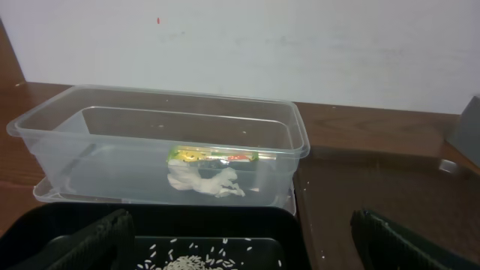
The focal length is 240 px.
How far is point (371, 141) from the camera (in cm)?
47.4
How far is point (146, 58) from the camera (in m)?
0.560
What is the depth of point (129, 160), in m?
0.266
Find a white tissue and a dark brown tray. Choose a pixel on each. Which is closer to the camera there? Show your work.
White tissue: pixel (185, 180), depth ≈ 28.5 cm
Dark brown tray: pixel (418, 190), depth ≈ 36.1 cm
Compare the depths: 28.5 < 36.1
Closer: white tissue
